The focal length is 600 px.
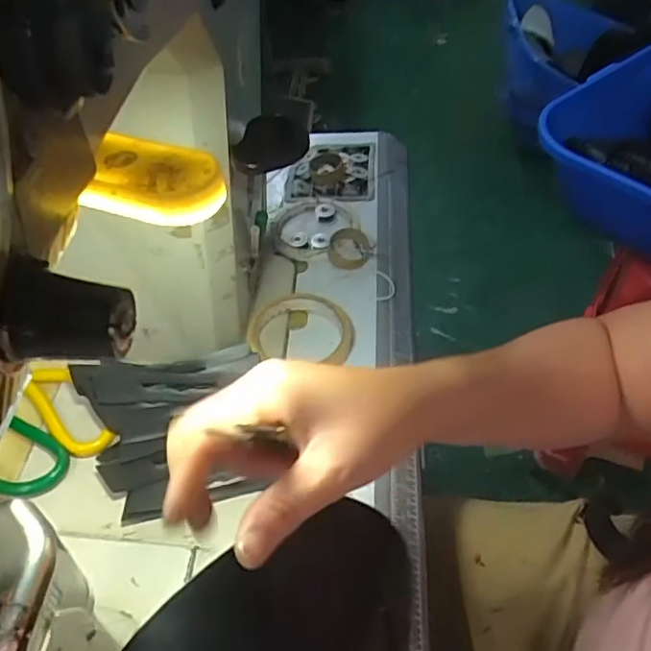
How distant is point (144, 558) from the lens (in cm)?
39.9

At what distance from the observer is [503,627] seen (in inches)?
19.33

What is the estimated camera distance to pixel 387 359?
538mm

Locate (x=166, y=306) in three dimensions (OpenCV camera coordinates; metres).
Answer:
(-0.120, -0.014, 0.457)

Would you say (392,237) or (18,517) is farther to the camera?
(392,237)

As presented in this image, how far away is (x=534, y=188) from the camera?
1684 mm

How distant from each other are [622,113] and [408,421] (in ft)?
2.897

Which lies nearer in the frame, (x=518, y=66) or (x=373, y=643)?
(x=373, y=643)

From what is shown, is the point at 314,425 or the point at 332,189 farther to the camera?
the point at 332,189

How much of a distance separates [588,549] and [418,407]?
33.0 centimetres

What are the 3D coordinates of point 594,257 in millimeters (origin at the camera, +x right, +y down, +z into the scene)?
(820, -206, 1837)

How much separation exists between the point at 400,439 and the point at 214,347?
0.887 ft

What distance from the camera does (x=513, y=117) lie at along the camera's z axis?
156.6cm

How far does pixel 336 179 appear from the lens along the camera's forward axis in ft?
2.229

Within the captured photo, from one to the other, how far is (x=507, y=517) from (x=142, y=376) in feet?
1.149

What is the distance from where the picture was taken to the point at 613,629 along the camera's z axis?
394 millimetres

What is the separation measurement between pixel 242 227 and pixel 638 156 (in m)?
0.686

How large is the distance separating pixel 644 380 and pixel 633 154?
0.632 meters

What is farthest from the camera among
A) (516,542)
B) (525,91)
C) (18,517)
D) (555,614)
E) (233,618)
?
(525,91)

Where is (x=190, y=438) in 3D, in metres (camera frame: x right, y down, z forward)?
(-0.057, 0.048, 0.257)

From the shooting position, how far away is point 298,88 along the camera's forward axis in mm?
2081

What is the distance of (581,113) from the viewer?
3.035 feet

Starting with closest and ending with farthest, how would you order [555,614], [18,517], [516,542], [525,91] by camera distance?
[18,517]
[555,614]
[516,542]
[525,91]
